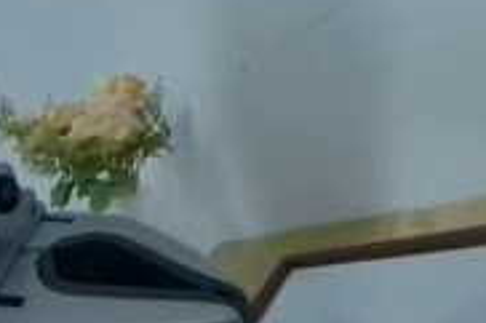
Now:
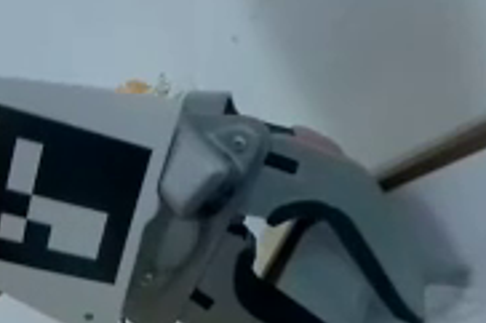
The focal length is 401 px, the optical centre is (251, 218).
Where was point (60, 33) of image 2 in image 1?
[60, 1]
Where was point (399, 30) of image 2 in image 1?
[400, 110]
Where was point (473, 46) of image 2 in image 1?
[460, 143]
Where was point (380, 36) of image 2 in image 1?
[381, 109]
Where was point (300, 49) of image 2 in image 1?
[303, 97]
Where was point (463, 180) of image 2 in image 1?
[440, 268]
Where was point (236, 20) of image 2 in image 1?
[250, 50]
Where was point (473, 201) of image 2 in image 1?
[451, 286]
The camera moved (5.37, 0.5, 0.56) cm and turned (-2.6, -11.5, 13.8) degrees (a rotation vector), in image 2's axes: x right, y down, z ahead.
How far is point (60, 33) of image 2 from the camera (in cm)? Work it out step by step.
Match in image 1: (60, 1)
Lens distortion: too large to triangulate
Estimated depth: about 60.2 cm
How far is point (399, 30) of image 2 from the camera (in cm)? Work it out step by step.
Match in image 1: (400, 110)
Lens distortion: too large to triangulate
Estimated depth: about 33.2 cm
